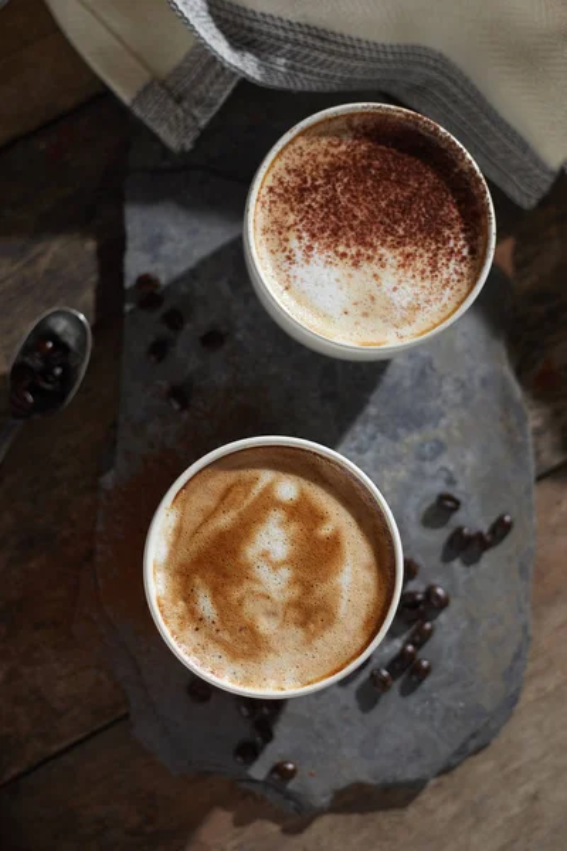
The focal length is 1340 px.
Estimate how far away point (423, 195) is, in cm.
46.8
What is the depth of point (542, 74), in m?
0.486
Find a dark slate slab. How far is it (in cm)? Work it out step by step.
Pixel: (374, 430)
Opposite edges: (182, 169), (420, 782)
Span in pixels = √((420 - 182)² + (782 - 169)²) = 658 px
Real span ≈ 25.0 cm
Distance from the camera = focal length × real span / span in pixels = 1340 × 25.0 / 658 = 50.9 cm
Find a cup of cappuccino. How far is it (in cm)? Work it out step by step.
Pixel: (274, 568)
Opposite edges: (240, 692), (305, 440)
Span in pixels = √((305 - 240)² + (692 - 440)²) = 260 px
Real span ≈ 8.9 cm
Distance from the camera = focal length × real span / span in pixels = 1340 × 8.9 / 260 = 45.9 cm
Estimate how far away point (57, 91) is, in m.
0.511
